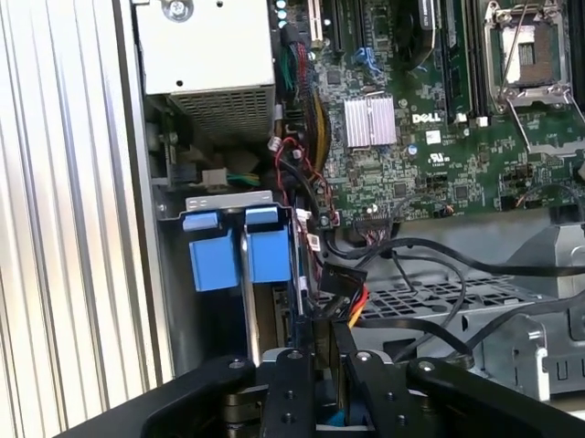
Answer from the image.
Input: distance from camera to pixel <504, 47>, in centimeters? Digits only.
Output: 33
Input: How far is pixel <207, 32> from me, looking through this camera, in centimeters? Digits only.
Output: 17
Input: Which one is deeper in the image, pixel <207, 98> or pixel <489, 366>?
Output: pixel <489, 366>
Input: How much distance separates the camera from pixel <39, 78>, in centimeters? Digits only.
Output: 32
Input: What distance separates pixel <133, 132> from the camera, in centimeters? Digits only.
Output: 17
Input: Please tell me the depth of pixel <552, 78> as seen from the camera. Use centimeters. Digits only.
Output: 33
